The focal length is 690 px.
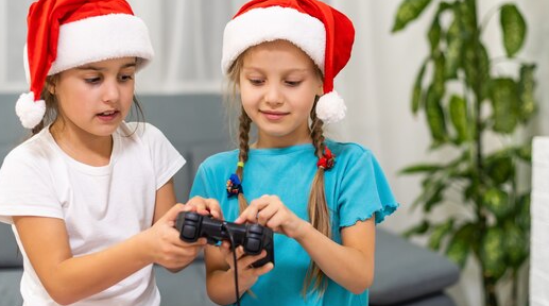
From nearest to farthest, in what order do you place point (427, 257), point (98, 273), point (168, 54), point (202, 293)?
1. point (98, 273)
2. point (202, 293)
3. point (427, 257)
4. point (168, 54)

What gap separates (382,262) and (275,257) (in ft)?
2.59

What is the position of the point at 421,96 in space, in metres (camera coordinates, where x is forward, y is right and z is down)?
(2.39, 0.51, -0.20)

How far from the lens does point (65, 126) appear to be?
1135 mm

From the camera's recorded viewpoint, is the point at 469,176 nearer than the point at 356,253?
No

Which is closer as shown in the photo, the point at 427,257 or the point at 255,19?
the point at 255,19

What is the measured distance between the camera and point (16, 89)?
2.16 metres

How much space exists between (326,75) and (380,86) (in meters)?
1.52

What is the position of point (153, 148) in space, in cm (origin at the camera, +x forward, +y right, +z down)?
(120, -21, -1)

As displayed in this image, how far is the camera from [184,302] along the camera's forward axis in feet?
5.16

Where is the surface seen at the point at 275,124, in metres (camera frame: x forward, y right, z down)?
(1.09, 0.00, -0.04)

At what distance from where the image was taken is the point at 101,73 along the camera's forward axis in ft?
3.51

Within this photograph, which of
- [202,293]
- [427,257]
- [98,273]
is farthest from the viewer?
[427,257]

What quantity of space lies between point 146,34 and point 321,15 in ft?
0.94

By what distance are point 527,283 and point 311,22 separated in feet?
6.27

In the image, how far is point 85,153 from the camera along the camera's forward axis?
1.13 metres

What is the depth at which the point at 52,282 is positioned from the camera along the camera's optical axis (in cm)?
100

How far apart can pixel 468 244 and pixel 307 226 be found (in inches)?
60.1

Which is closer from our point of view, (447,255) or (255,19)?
(255,19)

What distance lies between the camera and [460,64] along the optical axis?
226 centimetres

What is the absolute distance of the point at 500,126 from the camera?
88.1 inches

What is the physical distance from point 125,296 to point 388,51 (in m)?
1.71

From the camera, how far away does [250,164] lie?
1167mm
